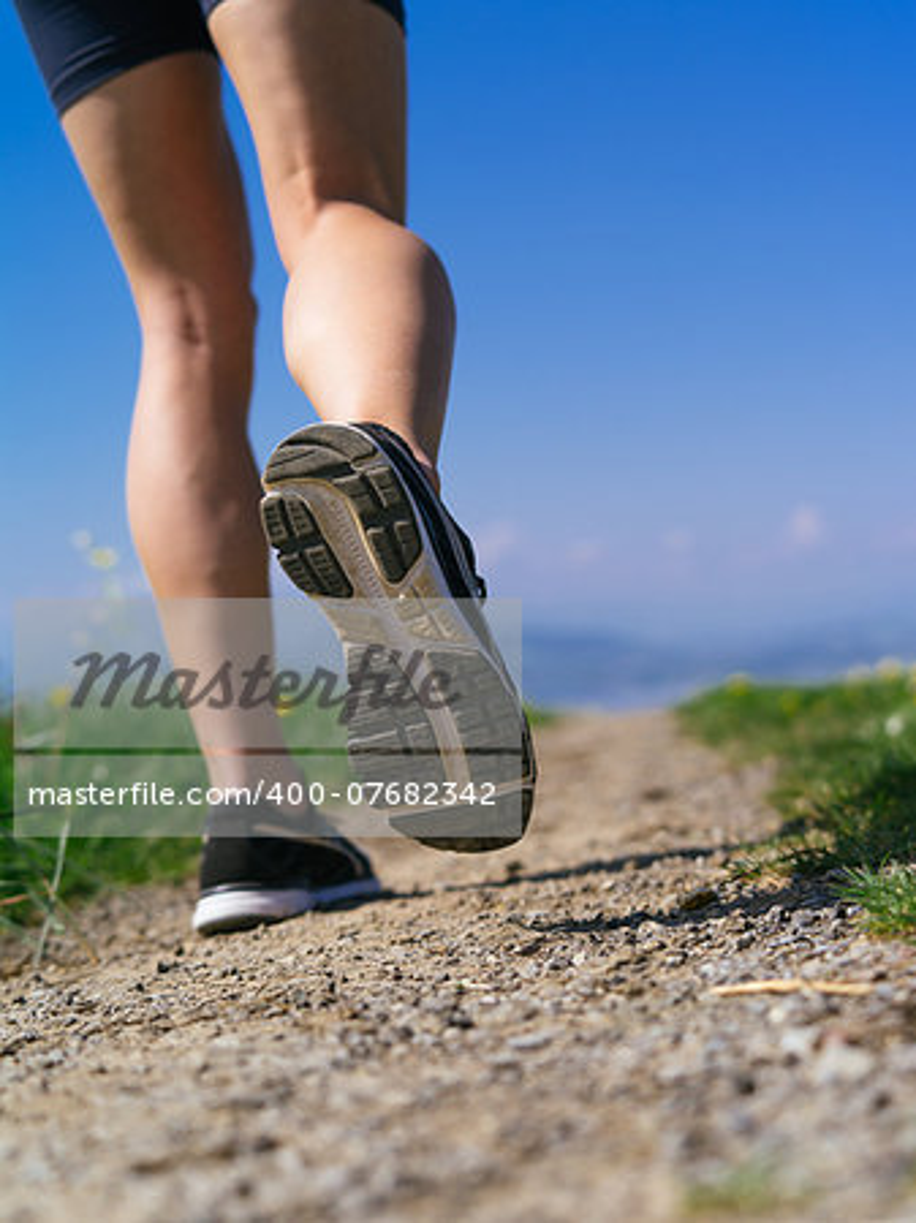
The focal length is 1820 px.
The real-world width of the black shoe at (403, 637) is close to 3.3 inches.
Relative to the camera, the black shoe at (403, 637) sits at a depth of 39.3 inches.
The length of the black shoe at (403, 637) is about 9.8 inches.
